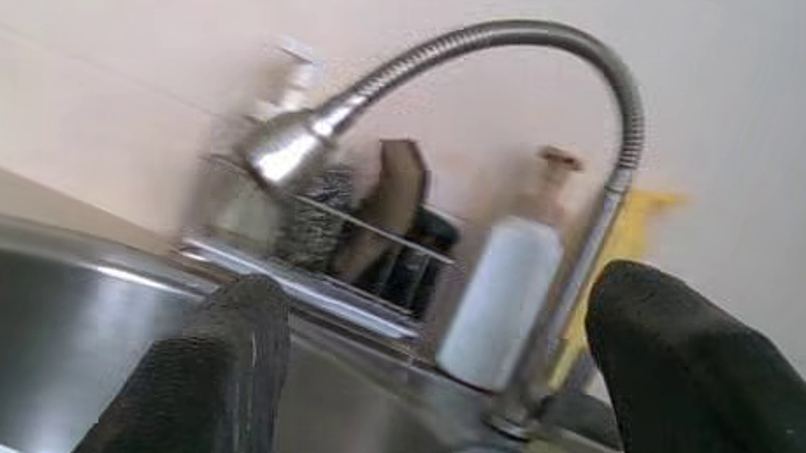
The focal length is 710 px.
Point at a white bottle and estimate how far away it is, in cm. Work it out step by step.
Position in the image: (506, 294)
Endpoints: (466, 382), (566, 154)
Span in the image = √((566 - 466)² + (382 - 154)²) = 249 px
Actual span ≈ 19.2 cm
Depth = focal length × actual span / span in the image = 710 × 19.2 / 249 = 54.7 cm
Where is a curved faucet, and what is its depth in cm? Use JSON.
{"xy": [292, 144], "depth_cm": 35.5}
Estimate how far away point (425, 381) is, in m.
0.518
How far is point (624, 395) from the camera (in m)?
0.091
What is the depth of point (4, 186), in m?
0.562
